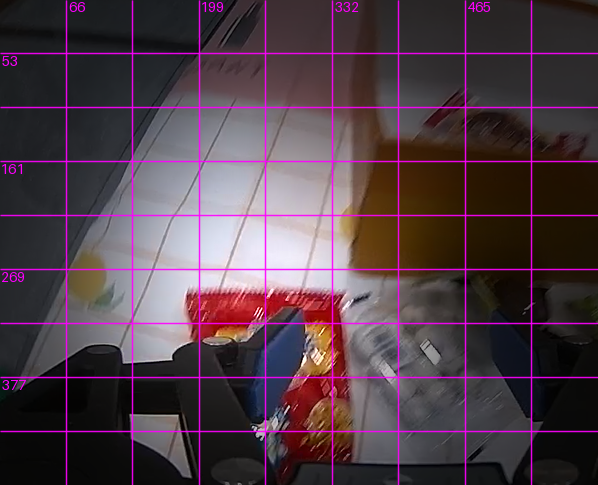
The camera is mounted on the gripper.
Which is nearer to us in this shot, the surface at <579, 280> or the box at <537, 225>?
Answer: box at <537, 225>
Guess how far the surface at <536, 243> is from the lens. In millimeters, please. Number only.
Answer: 290
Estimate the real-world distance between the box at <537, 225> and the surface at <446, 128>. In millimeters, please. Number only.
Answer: 158
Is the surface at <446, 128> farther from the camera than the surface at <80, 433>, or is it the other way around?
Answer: surface at <446, 128>
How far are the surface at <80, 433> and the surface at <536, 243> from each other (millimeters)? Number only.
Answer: 279
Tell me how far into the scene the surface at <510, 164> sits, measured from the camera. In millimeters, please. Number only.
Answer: 242
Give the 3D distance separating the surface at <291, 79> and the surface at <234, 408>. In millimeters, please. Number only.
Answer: 399
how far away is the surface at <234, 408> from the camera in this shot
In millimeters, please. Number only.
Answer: 82
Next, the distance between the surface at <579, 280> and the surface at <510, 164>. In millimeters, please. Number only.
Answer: 132
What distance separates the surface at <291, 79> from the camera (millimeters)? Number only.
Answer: 445
